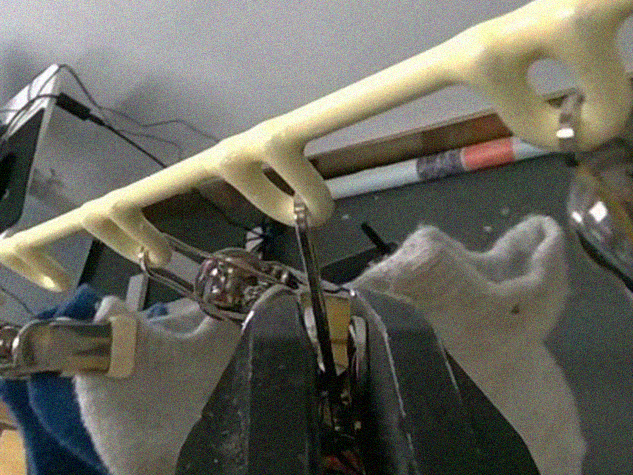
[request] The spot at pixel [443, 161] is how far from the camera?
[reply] 121.1 centimetres.
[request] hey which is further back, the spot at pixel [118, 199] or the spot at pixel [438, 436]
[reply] The spot at pixel [118, 199].
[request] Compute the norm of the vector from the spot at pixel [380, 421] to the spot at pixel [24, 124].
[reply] 111.2 centimetres.
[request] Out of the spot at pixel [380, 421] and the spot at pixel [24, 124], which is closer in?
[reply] The spot at pixel [380, 421].
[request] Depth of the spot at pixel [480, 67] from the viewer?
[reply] 8.2 centimetres.
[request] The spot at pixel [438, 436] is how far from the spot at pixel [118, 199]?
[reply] 8.0 centimetres.
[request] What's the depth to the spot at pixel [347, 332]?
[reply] 9.3 centimetres.
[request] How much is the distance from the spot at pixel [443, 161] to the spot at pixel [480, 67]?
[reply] 115.7 centimetres.
